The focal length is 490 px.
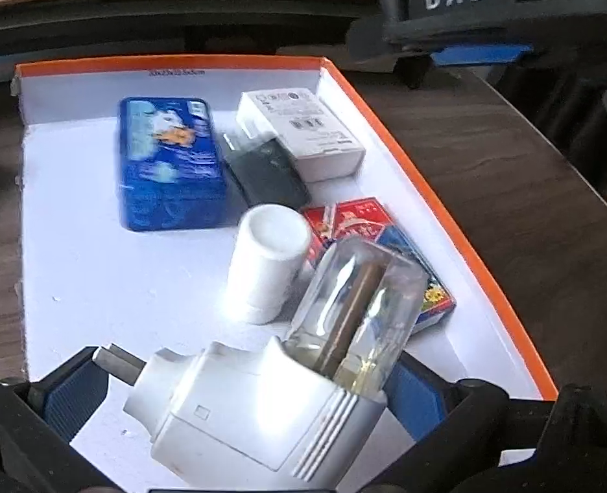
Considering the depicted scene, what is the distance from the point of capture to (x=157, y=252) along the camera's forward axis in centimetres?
25.6

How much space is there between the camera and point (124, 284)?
237 millimetres

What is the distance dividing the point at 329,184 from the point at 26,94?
218 millimetres

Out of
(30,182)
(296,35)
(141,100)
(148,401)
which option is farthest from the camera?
(296,35)

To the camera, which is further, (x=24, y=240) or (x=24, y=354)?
(x=24, y=240)

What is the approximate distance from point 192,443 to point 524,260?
307 millimetres

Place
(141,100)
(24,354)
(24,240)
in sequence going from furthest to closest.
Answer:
(141,100) → (24,240) → (24,354)

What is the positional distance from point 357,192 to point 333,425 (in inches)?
9.29

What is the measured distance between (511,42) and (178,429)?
13.5cm

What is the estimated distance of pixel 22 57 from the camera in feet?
1.009

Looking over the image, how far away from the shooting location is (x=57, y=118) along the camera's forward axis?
0.976ft

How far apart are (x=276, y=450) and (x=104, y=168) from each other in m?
0.233

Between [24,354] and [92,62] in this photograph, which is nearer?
[24,354]

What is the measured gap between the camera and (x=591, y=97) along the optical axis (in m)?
0.708

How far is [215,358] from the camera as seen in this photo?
12.4 cm

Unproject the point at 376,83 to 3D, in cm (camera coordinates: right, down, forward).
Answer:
(7.5, -16.2, 46.1)

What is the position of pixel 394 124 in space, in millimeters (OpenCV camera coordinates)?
(83, -108, 418)

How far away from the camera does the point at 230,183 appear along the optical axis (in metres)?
0.299

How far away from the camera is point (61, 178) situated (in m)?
0.270

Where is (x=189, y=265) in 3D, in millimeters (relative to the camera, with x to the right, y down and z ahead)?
(-61, 11, 255)

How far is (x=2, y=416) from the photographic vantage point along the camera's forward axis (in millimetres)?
76

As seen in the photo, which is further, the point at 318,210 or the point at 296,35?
the point at 296,35

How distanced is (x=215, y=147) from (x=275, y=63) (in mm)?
109
